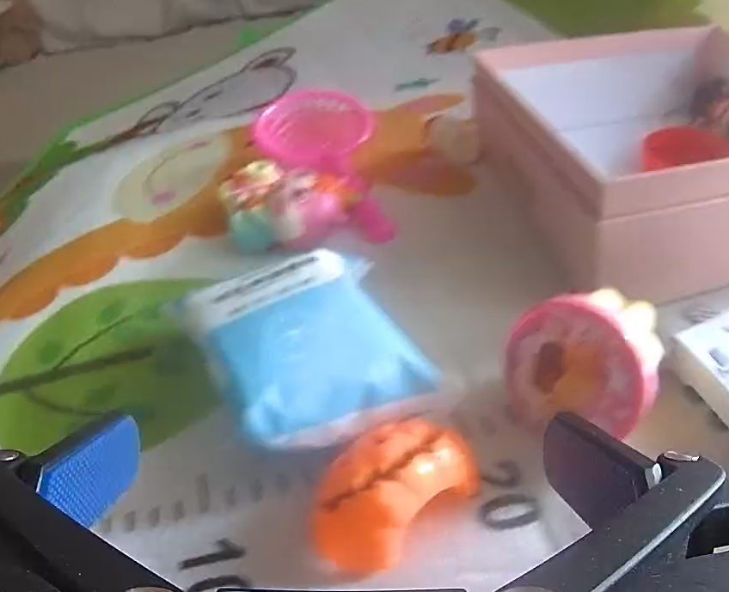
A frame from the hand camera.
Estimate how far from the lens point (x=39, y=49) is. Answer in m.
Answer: 1.45 meters
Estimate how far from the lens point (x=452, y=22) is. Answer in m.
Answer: 0.67 meters
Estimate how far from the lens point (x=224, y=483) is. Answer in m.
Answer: 0.23 meters
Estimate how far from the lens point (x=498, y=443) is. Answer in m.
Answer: 0.23 meters
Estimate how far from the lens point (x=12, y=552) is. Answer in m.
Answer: 0.07 meters
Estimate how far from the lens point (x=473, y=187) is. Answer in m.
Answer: 0.39 meters
